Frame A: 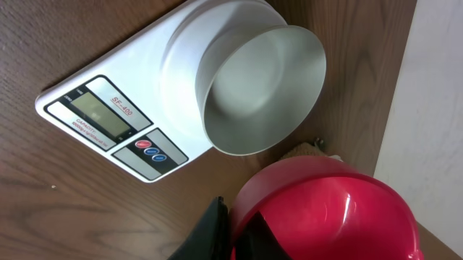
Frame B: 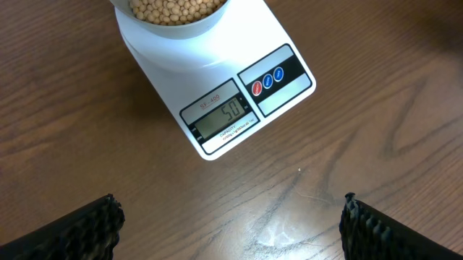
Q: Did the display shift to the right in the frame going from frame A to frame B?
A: Yes.
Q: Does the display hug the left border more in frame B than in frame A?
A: No.
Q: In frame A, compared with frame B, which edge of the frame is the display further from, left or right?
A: Right.
